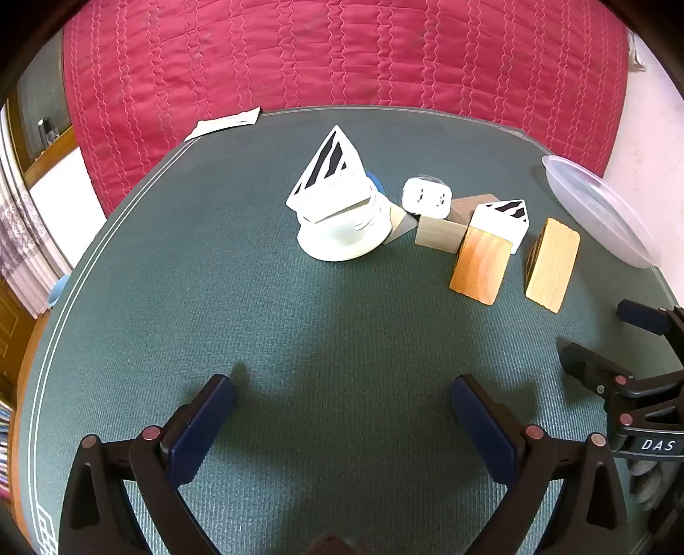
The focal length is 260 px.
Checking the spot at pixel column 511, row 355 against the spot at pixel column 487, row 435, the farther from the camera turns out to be the spot at pixel column 511, row 355.
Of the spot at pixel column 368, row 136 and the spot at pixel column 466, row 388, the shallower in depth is the spot at pixel column 466, row 388.
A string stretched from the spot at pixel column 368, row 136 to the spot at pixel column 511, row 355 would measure 12.6 inches.
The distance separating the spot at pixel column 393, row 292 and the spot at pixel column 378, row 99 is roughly 20.6 inches.
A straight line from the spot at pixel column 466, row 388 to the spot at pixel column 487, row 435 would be 0.9 inches long.
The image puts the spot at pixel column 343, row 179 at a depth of 4.9 inches.
